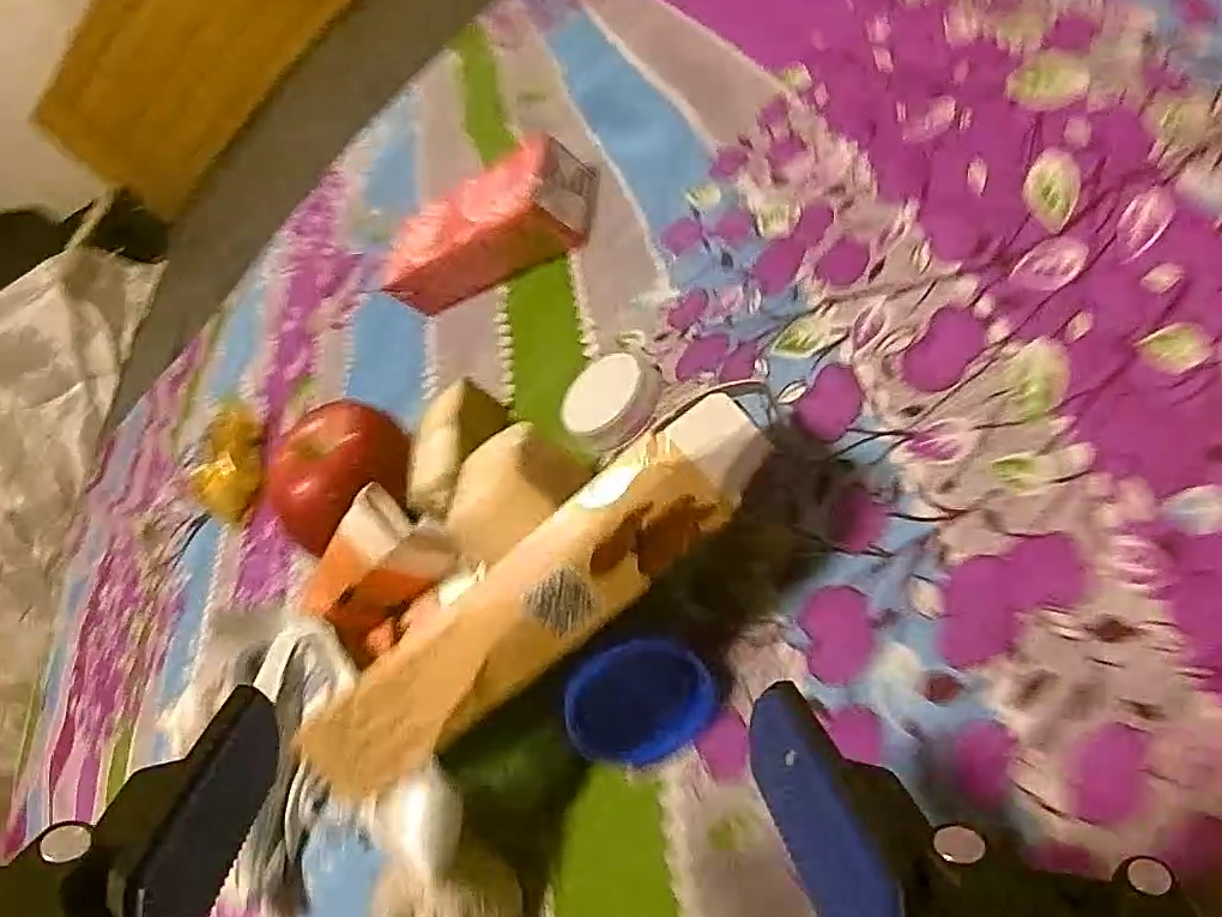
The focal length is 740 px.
**Suppose the image were accidentally flipped horizontally. Would the blue cap located at (642, 700) then show up to the left or right of the red apple?**
left

**Sweeping your eyes across the image from right to left, which do you reach first, the red apple or the blue cap located at (642, 700)?**
the blue cap

**In a depth image where larger numbers mean farther from the camera, which would have the larger value, the red apple or the blue cap located at (642, 700)?**
the red apple

